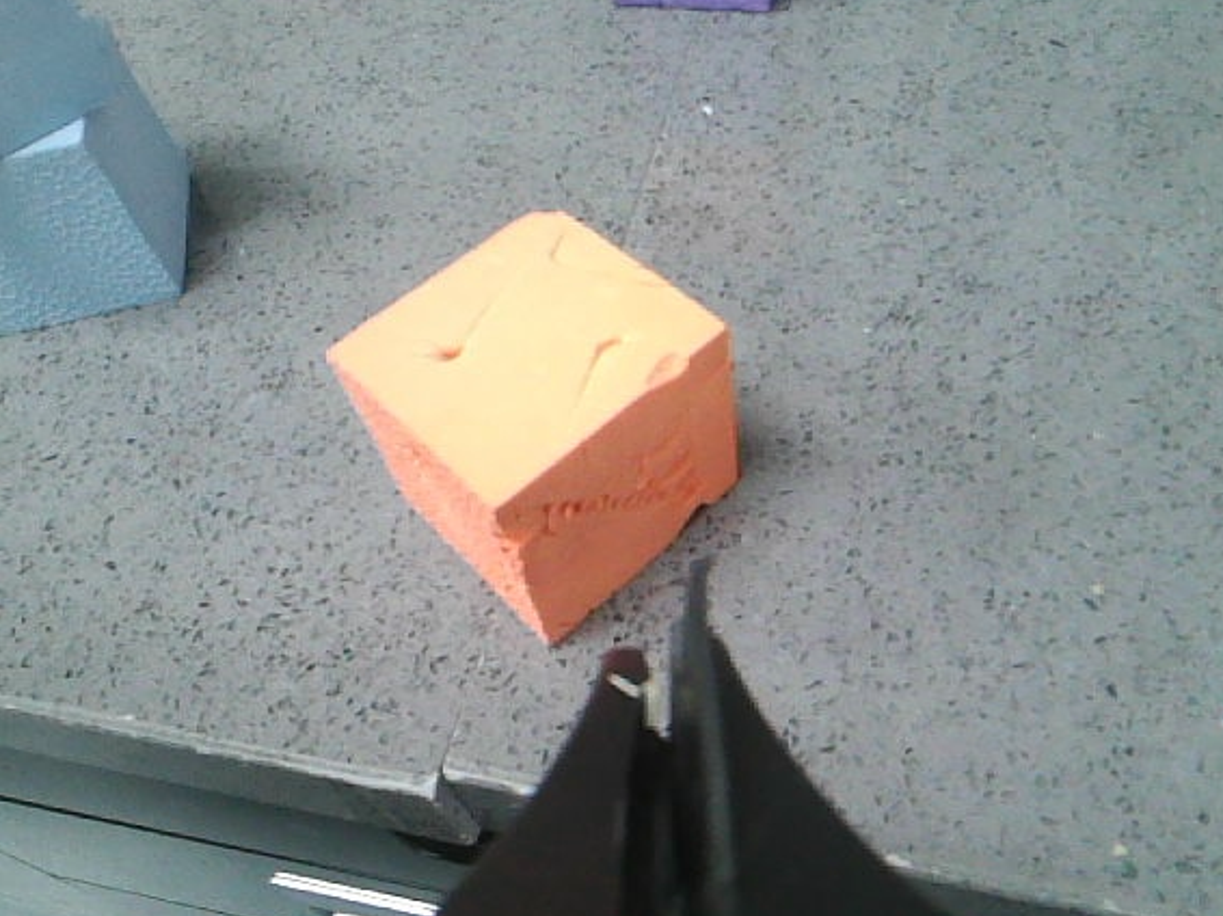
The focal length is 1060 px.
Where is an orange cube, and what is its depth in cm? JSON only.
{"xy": [541, 394], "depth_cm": 21.2}
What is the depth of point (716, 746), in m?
0.089
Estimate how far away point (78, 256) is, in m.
0.307
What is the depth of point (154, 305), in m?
0.327
